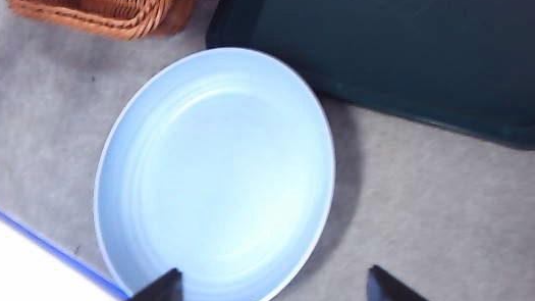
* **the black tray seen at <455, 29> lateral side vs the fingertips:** Right
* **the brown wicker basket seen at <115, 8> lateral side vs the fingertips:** Left
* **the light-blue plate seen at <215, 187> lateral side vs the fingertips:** Left
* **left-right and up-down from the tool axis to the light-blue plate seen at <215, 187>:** Left: 0.045 metres and down: 0.065 metres
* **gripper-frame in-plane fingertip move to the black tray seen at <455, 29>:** Right: 0.114 metres and up: 0.050 metres
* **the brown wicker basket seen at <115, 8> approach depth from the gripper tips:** 0.339 metres
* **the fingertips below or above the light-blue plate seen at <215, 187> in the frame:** Below
